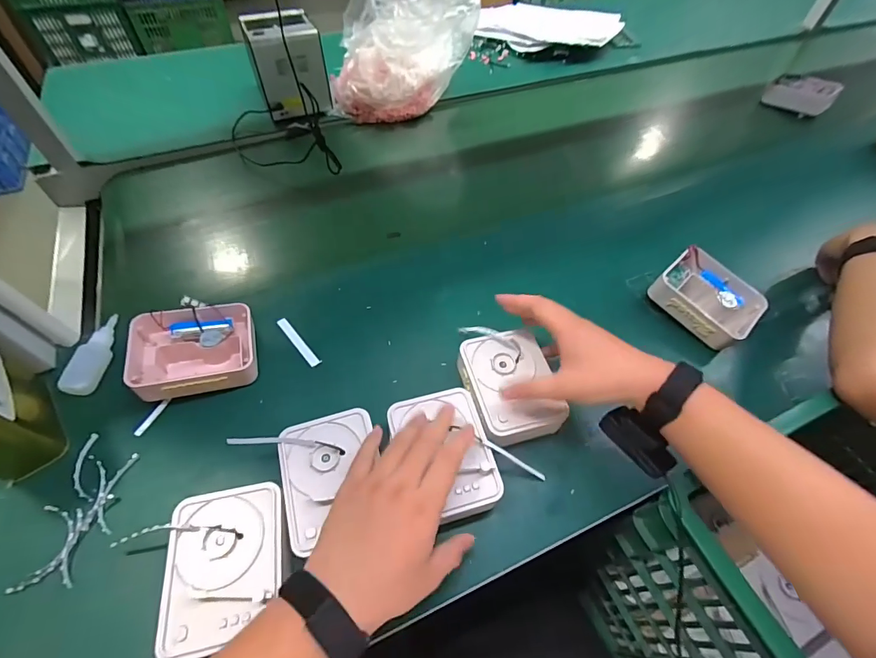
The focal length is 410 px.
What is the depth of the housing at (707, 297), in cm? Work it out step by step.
Edges: (666, 268), (749, 334)
Physical span ≈ 14.9 cm
Apparent span = √((749 − 666)² + (334 − 268)²) = 106 px
Depth = focal length × physical span ÷ apparent span = 410 × 14.9 ÷ 106 = 57.6 cm
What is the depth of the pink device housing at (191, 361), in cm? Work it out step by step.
Edges: (124, 364), (256, 347)
Physical span ≈ 16.0 cm
Apparent span = √((256 − 124)² + (364 − 347)²) = 133 px
Depth = focal length × physical span ÷ apparent span = 410 × 16.0 ÷ 133 = 49.3 cm
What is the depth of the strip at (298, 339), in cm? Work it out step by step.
Edges: (279, 319), (317, 366)
Physical span ≈ 7.9 cm
Apparent span = √((317 − 279)² + (366 − 319)²) = 60 px
Depth = focal length × physical span ÷ apparent span = 410 × 7.9 ÷ 60 = 54.0 cm
